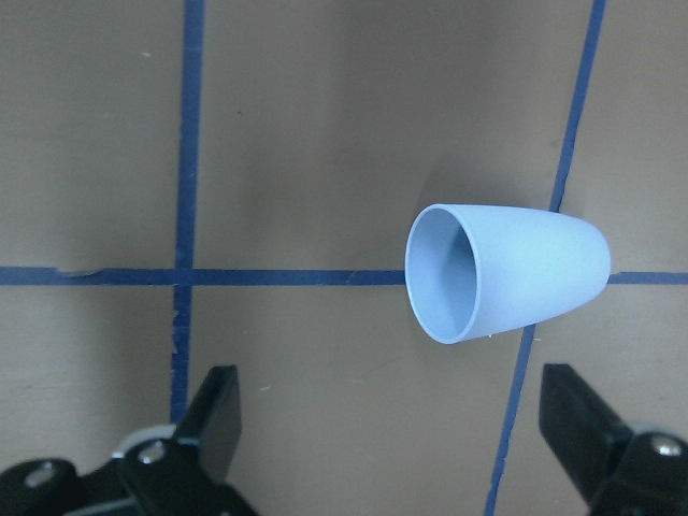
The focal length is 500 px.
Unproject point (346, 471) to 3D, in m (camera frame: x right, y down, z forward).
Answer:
(-0.001, 0.138, 0.319)

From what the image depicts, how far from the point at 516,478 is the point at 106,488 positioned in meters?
0.353

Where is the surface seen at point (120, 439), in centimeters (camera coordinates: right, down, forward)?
(-12.0, 9.6, 26.2)

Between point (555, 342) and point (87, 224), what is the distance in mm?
311

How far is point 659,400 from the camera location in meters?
0.422

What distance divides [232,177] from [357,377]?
0.469 feet

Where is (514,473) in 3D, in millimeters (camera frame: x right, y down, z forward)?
(125, 164, 375)

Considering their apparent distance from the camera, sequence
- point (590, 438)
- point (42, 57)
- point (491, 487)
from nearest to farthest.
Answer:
1. point (590, 438)
2. point (42, 57)
3. point (491, 487)

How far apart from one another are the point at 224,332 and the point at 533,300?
6.52 inches

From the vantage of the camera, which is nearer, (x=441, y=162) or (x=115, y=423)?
(x=115, y=423)

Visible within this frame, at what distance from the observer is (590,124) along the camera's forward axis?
1.099ft

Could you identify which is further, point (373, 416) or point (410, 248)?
point (373, 416)

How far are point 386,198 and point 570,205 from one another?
14.1cm

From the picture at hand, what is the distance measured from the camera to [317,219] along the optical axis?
0.906 feet

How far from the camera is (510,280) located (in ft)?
0.809

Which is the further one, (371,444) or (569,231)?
(371,444)

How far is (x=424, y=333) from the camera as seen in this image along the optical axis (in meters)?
0.320

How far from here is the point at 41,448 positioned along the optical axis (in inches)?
9.74

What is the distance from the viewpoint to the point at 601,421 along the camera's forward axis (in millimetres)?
110

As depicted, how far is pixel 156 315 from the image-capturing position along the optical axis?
25.4 centimetres

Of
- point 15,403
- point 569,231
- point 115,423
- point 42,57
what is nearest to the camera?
point 42,57

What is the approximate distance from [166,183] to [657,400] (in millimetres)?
425

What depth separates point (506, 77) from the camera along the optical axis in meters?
0.304
